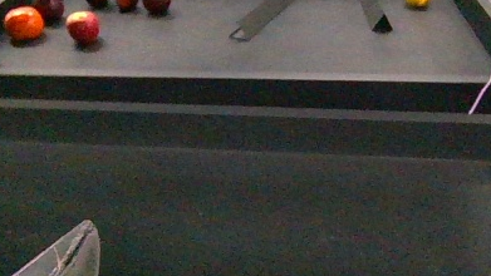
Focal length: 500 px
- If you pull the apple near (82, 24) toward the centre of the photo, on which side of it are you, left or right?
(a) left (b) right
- b
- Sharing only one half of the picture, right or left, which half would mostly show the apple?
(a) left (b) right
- a
